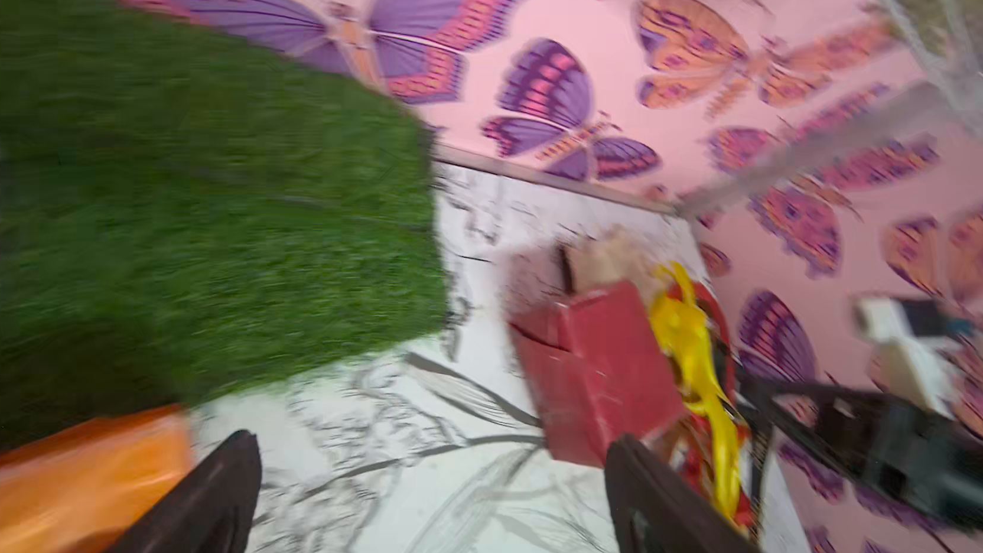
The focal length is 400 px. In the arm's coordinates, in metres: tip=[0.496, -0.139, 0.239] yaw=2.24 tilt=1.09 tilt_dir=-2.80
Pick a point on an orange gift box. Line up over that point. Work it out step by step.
Orange gift box: pixel (47, 504)
Going straight down, the gripper lands at: (253, 468)
Offset right in the picture ≈ -0.089 m
Offset up in the picture ≈ -0.014 m
Picture right, in the arm's axes = (cos(yaw), sin(yaw)) = (cos(2.24), sin(2.24)) = (-0.620, 0.784)
Picture up, in the arm's axes = (-sin(yaw), cos(yaw)) = (-0.784, -0.620)
Move = offset right × picture right + offset up × picture up = -0.089 × (-0.620, 0.784) + (-0.014) × (-0.784, -0.620) = (0.066, -0.061) m
New position = tip + move = (0.496, -0.139) + (0.066, -0.061) = (0.562, -0.200) m
Length of the move = √(0.066² + (-0.061)²) = 0.090 m
Lined up to begin with (within 0.02 m)? 0.090 ≥ 0.02, so no
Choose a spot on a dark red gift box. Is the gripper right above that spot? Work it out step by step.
Dark red gift box: pixel (594, 363)
Going straight down, the gripper lands at: (253, 468)
Offset right in the picture ≈ 0.260 m
Offset up in the picture ≈ 0.077 m
Picture right, in the arm's axes = (cos(yaw), sin(yaw)) = (cos(2.24), sin(2.24)) = (-0.620, 0.784)
Picture up, in the arm's axes = (-sin(yaw), cos(yaw)) = (-0.784, -0.620)
Move = offset right × picture right + offset up × picture up = 0.260 × (-0.620, 0.784) + 0.077 × (-0.784, -0.620) = (-0.222, 0.156) m
New position = tip + move = (0.496, -0.139) + (-0.222, 0.156) = (0.274, 0.017) m
Length of the move = √((-0.222)² + 0.156²) = 0.271 m
Lined up (within 0.02 m)? 0.271 ≥ 0.02, so no
